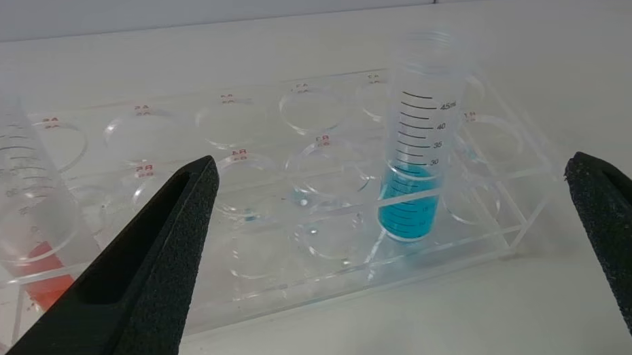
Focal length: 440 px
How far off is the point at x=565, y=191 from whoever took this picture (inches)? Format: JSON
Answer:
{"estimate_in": 11.1}
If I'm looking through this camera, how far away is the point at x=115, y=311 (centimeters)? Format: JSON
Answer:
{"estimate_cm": 7.4}
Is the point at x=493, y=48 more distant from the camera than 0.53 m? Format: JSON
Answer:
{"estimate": false}
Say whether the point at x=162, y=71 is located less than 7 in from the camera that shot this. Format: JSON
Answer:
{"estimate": false}
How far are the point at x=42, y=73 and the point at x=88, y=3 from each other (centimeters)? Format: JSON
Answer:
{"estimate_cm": 6.3}
